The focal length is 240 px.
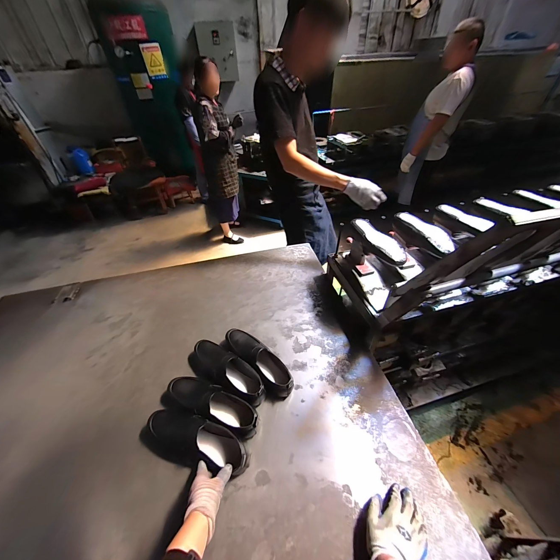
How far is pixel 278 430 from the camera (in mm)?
681

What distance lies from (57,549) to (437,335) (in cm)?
132.5

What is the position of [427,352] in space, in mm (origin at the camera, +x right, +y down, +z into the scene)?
(599, 294, 984)

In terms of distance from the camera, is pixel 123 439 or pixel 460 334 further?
pixel 460 334

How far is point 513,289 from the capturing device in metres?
0.883

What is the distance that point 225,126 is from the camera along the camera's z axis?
1.990 m

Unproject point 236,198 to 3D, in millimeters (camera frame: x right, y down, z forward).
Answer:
(-430, -811, 2400)

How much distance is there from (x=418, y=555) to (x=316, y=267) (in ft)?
3.067

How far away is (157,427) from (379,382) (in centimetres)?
65.6

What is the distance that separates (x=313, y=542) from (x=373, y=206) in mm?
1073

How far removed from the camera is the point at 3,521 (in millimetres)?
569

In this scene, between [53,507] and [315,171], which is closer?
[53,507]

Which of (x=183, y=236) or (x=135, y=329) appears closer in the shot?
(x=135, y=329)

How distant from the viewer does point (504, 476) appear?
3.777ft

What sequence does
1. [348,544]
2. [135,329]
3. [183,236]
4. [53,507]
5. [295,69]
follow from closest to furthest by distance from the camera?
[348,544]
[53,507]
[135,329]
[295,69]
[183,236]

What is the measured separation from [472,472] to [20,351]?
6.566 ft

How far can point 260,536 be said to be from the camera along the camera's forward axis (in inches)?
20.79

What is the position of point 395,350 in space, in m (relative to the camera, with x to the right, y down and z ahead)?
(0.480, 0.292, 1.011)

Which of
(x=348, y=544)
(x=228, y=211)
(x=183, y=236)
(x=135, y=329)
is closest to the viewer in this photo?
(x=348, y=544)

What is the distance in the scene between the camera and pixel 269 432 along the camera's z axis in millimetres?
681

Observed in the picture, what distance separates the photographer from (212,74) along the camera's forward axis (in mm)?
1782

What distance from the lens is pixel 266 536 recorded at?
0.528 m

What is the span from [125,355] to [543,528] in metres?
1.858
